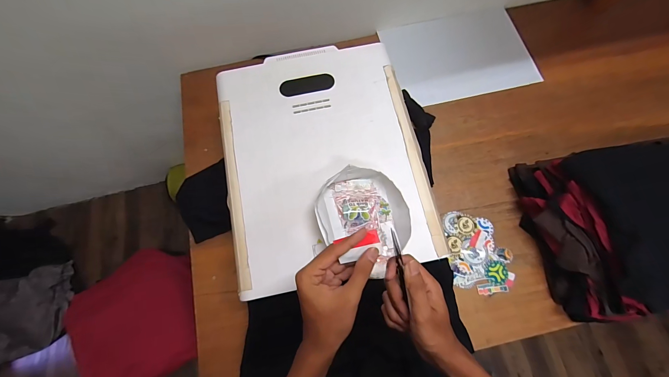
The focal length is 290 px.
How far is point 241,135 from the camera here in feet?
2.030

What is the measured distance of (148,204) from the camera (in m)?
1.596

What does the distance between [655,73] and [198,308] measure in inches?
52.74

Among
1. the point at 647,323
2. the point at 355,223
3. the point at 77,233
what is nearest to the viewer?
the point at 355,223

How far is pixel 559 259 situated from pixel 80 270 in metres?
2.014

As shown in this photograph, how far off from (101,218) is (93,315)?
3.080ft

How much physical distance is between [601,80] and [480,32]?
0.367 m

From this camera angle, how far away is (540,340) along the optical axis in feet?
4.340

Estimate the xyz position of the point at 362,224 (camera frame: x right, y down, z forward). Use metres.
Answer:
(0.053, 0.069, 0.550)

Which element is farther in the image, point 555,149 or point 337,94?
point 555,149

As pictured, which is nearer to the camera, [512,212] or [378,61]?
[378,61]

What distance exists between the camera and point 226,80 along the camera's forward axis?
656 millimetres

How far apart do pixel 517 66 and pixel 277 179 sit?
80.9 cm

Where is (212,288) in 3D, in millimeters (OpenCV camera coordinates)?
(-287, 235, 686)

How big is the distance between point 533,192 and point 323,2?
84.3 centimetres

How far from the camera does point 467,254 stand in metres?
0.693

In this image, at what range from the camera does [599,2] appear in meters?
0.870

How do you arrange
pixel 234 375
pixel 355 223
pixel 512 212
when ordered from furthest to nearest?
pixel 512 212, pixel 234 375, pixel 355 223

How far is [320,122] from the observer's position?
625 millimetres

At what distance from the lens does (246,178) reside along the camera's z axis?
1.945 feet

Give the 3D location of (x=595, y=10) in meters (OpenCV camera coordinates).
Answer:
(0.790, -0.538, 0.881)

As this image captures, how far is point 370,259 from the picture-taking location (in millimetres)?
348

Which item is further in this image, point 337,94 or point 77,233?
point 77,233
